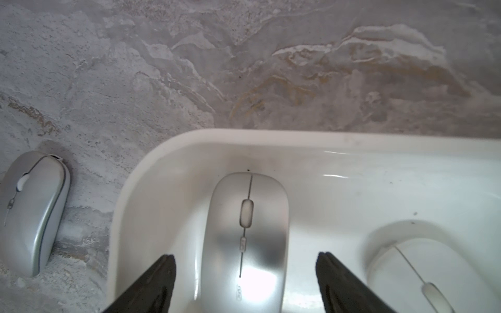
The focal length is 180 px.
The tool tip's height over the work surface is 4.0 centimeters.
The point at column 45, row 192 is 1.8 centimeters above the work surface.
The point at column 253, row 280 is 3.8 centimeters above the work surface.
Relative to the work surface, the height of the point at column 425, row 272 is 1.9 centimeters.
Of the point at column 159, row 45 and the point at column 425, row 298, the point at column 425, row 298 is higher.
